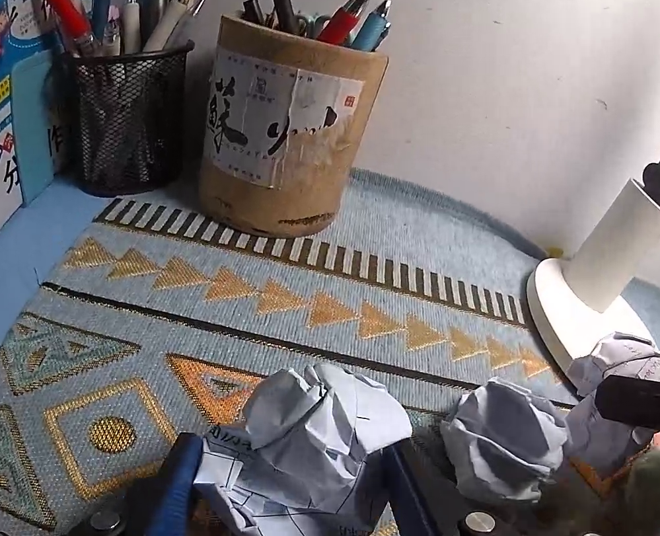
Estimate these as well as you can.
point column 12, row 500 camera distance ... 9.5 centimetres
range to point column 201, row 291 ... 19.9 centimetres
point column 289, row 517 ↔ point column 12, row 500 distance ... 10.6 centimetres
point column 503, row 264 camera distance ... 30.1 centimetres
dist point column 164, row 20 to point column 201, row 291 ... 17.4 centimetres
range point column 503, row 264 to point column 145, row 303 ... 25.6 centimetres
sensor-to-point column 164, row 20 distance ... 20.6 centimetres
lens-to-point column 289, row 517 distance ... 9.1 centimetres
